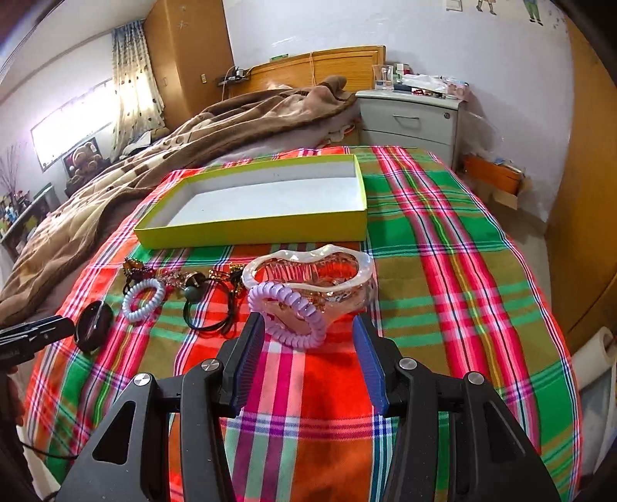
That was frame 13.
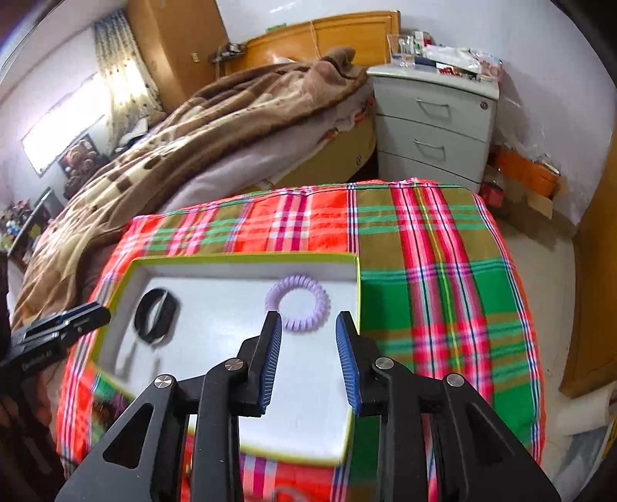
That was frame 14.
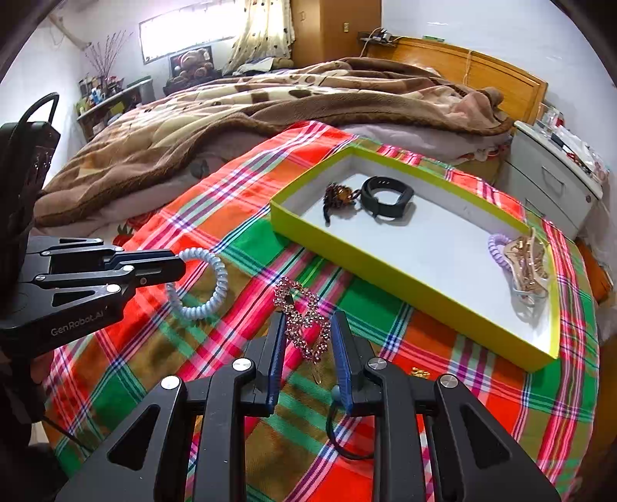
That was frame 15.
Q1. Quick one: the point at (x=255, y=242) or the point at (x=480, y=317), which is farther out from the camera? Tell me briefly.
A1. I think the point at (x=255, y=242).

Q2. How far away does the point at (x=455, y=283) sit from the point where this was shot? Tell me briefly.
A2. 17.4 centimeters from the camera.

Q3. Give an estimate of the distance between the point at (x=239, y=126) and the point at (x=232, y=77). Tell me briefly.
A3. About 180.3 centimeters.

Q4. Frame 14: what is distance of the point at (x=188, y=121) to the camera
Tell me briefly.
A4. It's roughly 81.8 centimeters from the lens.

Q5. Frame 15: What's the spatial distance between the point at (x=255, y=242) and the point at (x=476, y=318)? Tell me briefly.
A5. Roughly 18.8 centimeters in a straight line.

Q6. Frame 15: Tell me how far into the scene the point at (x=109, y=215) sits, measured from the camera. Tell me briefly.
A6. It's about 38.1 centimeters away.

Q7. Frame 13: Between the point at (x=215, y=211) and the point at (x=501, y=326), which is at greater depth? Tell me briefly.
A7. The point at (x=215, y=211).

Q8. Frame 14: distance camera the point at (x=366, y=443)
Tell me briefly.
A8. 12.3 centimeters from the camera.

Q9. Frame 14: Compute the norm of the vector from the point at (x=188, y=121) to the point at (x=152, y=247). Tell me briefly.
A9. That's roughly 83.9 centimeters.

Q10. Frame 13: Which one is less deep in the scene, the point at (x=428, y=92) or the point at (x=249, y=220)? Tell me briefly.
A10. The point at (x=249, y=220).

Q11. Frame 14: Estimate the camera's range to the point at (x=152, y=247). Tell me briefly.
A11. I'd estimate 29.6 centimeters.

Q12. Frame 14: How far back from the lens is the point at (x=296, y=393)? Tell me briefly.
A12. About 15.5 centimeters.

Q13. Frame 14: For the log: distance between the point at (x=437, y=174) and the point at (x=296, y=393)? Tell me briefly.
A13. Just about 76.1 centimeters.

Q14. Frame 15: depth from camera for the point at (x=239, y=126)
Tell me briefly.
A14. I'd estimate 41.0 centimeters.

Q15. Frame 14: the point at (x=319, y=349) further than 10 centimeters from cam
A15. Yes

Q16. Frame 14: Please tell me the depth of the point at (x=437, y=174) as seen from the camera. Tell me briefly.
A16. Looks like 65.6 centimeters.

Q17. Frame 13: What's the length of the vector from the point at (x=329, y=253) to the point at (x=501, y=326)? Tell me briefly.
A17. approx 14.5 centimeters

